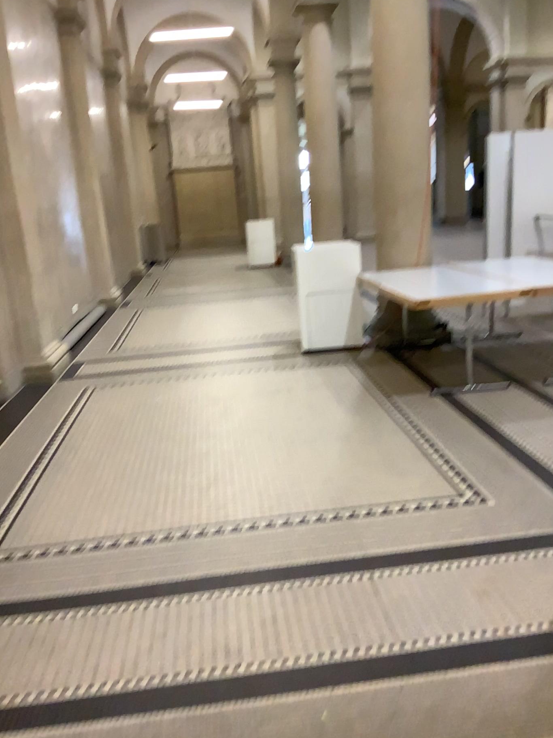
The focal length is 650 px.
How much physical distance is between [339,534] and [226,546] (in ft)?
1.70

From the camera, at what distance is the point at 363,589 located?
101 inches

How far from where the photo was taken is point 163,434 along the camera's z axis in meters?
4.50

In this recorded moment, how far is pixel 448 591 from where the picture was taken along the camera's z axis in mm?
2523

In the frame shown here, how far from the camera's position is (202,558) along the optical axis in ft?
9.48

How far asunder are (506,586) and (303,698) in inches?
38.3

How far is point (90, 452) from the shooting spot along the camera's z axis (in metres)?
4.26

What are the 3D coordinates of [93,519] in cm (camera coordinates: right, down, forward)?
(-94, 77, 333)

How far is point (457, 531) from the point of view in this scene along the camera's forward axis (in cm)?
294

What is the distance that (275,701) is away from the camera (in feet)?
6.66

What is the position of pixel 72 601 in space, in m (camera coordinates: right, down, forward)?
(-0.83, 0.94, 2.64)

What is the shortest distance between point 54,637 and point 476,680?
1495mm

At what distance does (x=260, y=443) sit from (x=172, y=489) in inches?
30.6

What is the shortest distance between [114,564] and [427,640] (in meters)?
1.39

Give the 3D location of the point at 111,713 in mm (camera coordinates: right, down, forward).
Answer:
(-510, 1066, 2025)

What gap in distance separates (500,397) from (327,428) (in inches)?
52.8

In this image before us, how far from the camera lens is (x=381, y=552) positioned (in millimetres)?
2815

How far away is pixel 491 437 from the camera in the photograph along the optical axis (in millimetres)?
4028
